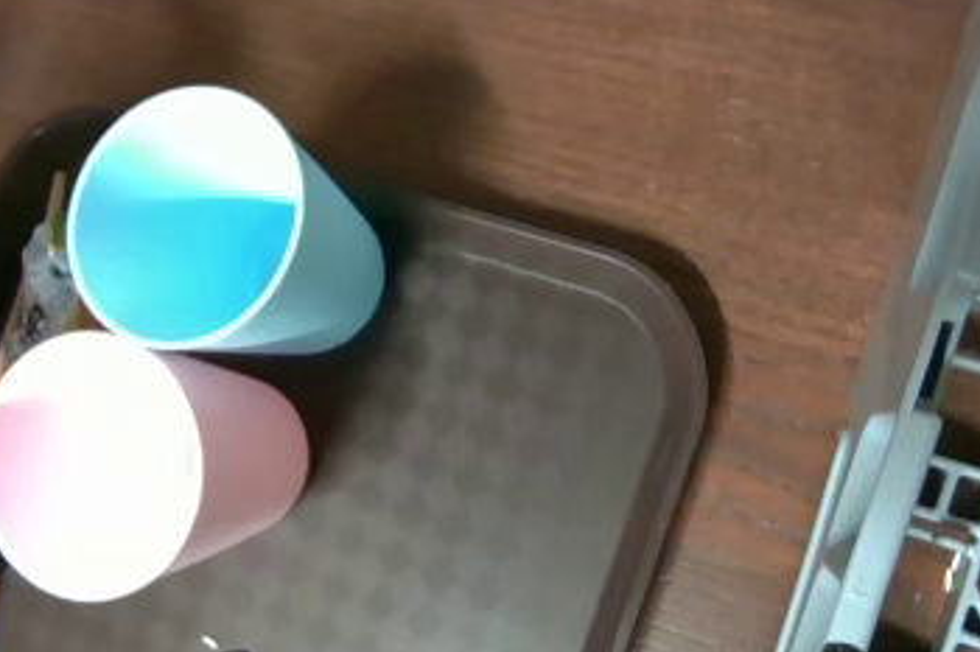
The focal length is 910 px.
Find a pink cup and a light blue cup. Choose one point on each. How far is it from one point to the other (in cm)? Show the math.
Pink cup: at (147, 457), depth ≈ 26.7 cm
Light blue cup: at (228, 261), depth ≈ 30.3 cm
Gap in the image plane ≈ 6.4 cm
Depth gap = 30.3 - 26.7 = 3.6 cm
Total distance = sqrt(gap in the image plane^2 + depth gap^2) = sqrt(6.4^2 + 3.6^2) = 7.3 cm
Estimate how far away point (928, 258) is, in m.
0.220
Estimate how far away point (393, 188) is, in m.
0.332
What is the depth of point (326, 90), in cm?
34.9
